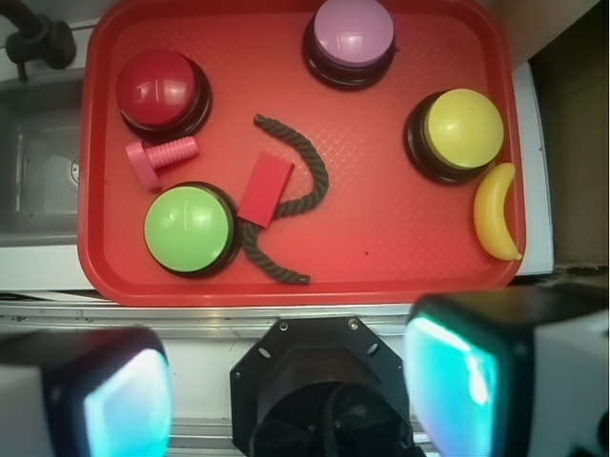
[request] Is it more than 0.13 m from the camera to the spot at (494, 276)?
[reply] yes
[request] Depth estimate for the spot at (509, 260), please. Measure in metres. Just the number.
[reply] 0.278
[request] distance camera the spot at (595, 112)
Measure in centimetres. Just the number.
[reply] 25.7
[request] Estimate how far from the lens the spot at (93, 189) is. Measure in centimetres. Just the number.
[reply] 27.7
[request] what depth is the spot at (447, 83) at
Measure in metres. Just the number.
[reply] 0.297
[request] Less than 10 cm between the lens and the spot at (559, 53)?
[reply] no
